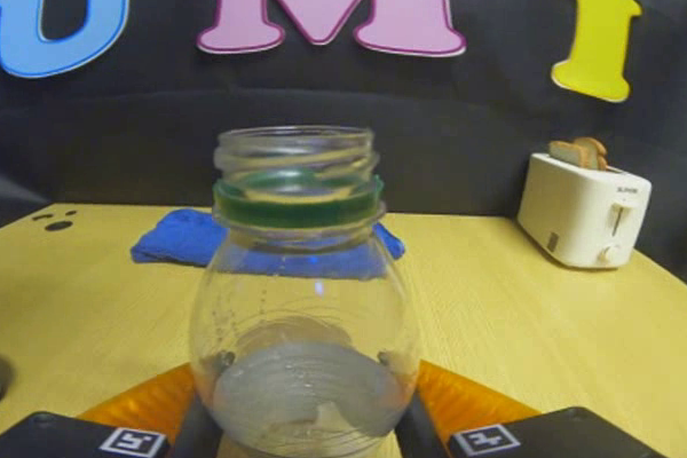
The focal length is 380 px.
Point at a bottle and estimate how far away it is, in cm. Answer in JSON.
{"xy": [306, 360], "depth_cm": 8.6}
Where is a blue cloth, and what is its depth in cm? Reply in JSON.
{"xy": [183, 239], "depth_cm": 49.2}
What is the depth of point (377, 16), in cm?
47.5
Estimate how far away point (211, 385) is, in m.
0.09
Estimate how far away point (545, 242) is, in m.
0.49
